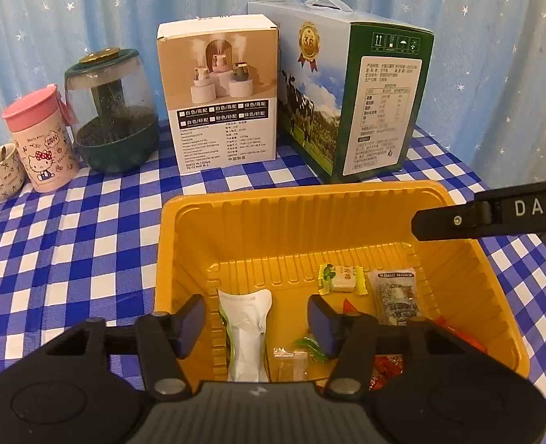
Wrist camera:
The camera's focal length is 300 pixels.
The dark green jar at pixel (113, 114) sits 337 mm from the camera.
Straight-line distance, the point at (357, 118) to the pink-lidded cartoon cup at pixel (41, 146): 408 mm.
The distance from the camera to the pink-lidded cartoon cup at pixel (41, 146) is 309 mm.
Measured from the camera, the yellow-green candy at pixel (341, 280) is 259 mm away.
The distance from the camera to the yellow plastic tray at pixel (306, 198) is 254 mm.
From the camera's viewpoint, the closer of the green milk carton box at pixel (353, 94) and the white packet at pixel (248, 335) is the white packet.
Looking through the camera, the white humidifier box at pixel (222, 94) is about 320 mm away.
The point at (357, 118) is at a depth of 304 mm.
